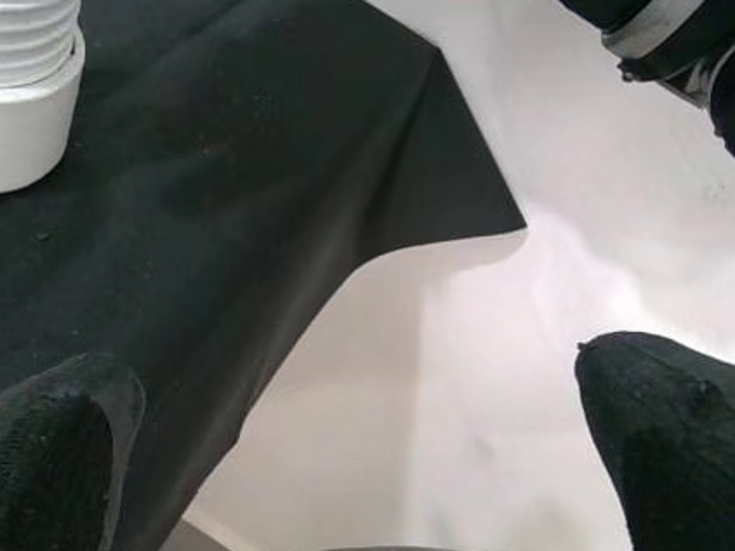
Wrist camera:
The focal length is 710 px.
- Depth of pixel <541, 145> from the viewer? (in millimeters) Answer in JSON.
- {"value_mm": 408}
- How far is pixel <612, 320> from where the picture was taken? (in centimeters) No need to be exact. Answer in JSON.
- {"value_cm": 46}
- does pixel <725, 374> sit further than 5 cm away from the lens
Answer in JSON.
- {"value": true}
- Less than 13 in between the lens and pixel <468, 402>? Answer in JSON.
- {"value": false}
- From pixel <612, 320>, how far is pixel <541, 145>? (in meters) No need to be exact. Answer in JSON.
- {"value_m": 0.13}
